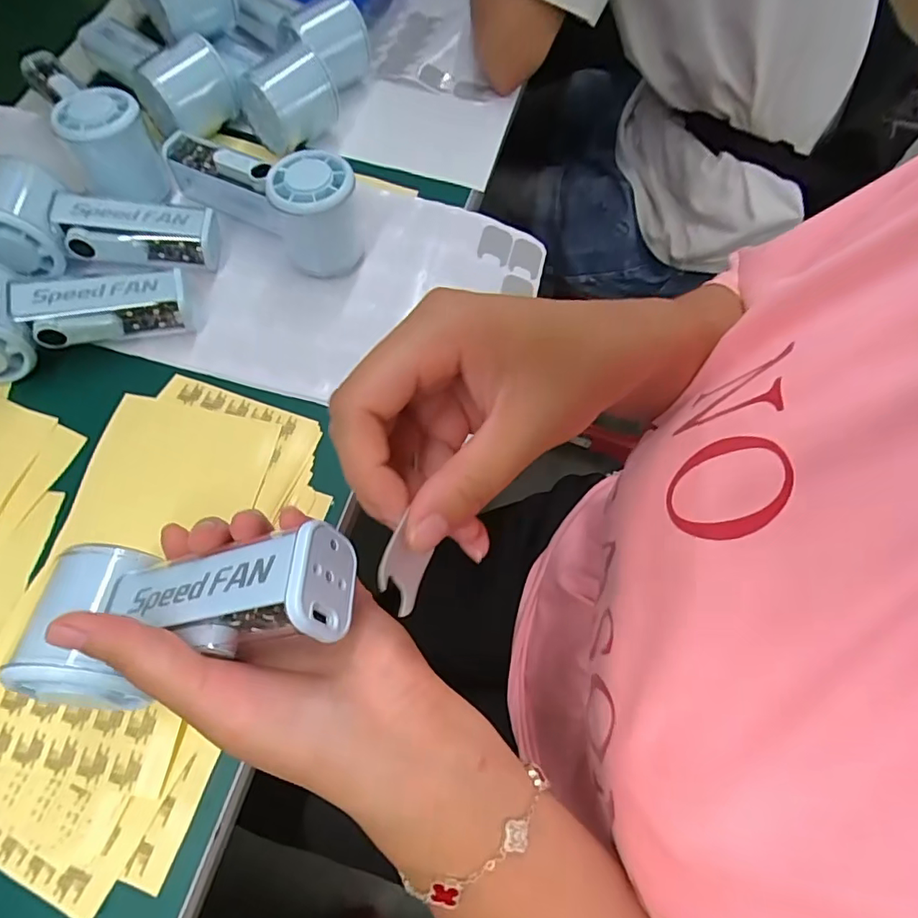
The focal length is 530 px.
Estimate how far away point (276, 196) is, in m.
0.350
